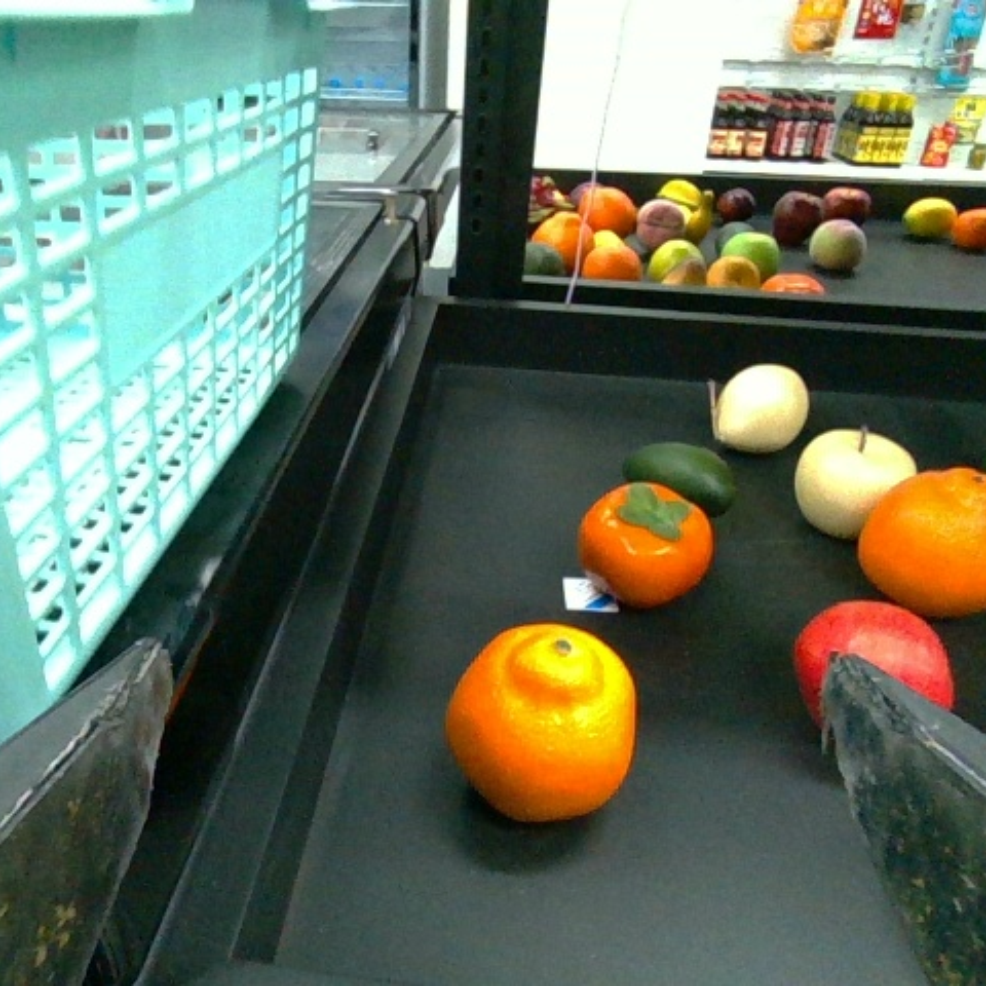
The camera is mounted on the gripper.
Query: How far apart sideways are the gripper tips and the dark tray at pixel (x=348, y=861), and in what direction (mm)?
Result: left 46 mm
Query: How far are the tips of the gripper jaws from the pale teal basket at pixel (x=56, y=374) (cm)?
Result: approximately 16.5 cm
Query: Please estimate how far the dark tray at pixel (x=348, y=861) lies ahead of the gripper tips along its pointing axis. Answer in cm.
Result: approximately 18.9 cm
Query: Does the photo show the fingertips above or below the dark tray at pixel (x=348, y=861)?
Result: above
